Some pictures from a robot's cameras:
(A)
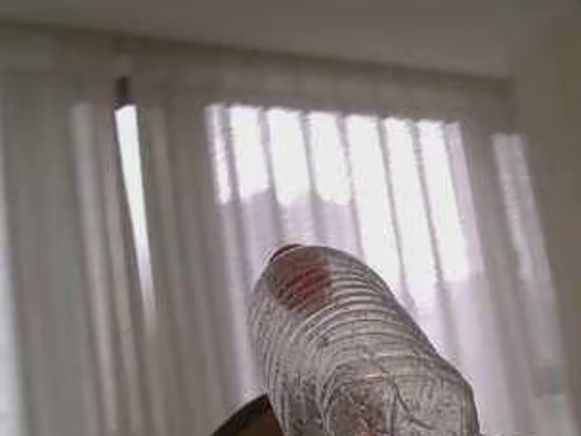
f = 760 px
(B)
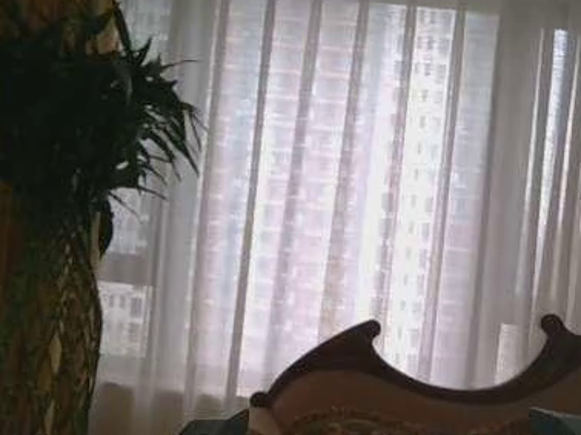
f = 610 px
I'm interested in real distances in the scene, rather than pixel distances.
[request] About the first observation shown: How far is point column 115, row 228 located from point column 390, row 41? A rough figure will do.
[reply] Somewhere around 4 feet.
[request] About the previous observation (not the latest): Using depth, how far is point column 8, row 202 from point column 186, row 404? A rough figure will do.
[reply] About 3 feet.
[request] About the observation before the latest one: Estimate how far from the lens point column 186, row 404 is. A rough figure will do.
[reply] 8 feet.
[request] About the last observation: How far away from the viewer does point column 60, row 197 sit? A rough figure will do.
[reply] I'd say 6 feet.
